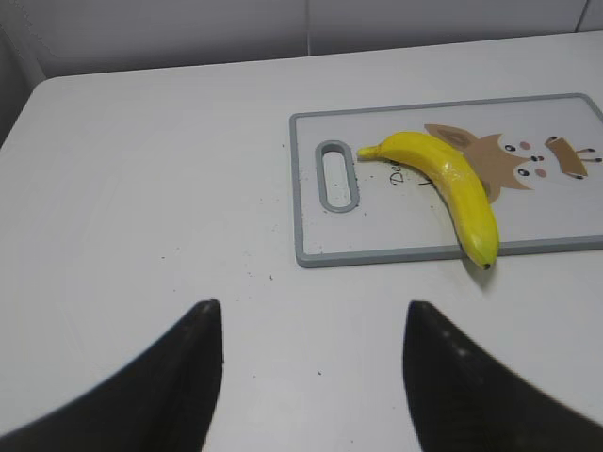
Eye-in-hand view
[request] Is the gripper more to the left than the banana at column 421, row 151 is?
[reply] yes
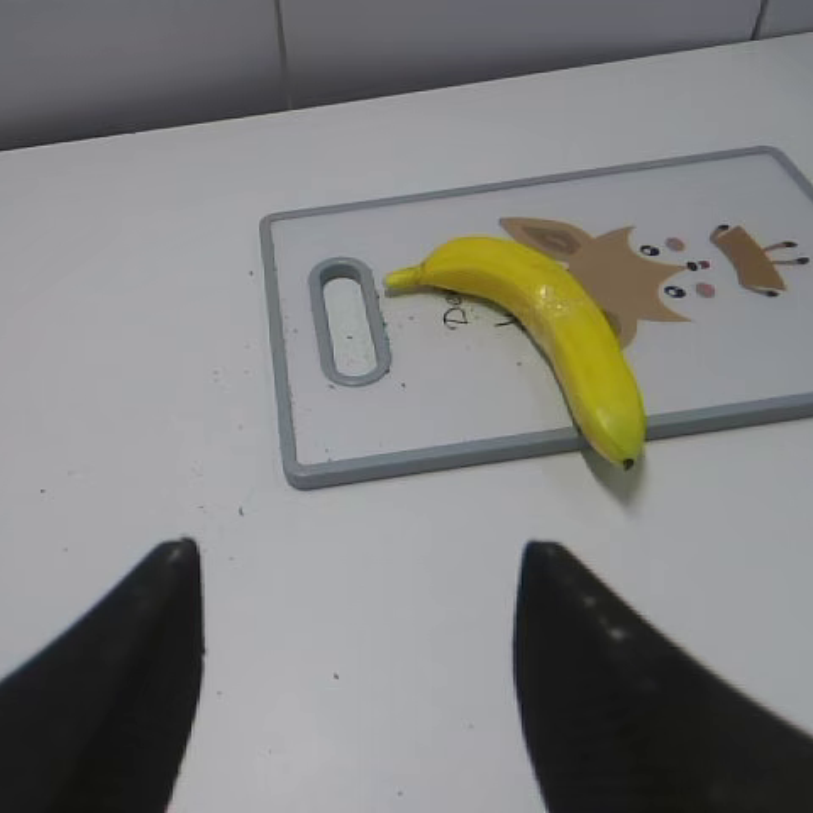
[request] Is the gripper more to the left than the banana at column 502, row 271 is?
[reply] yes
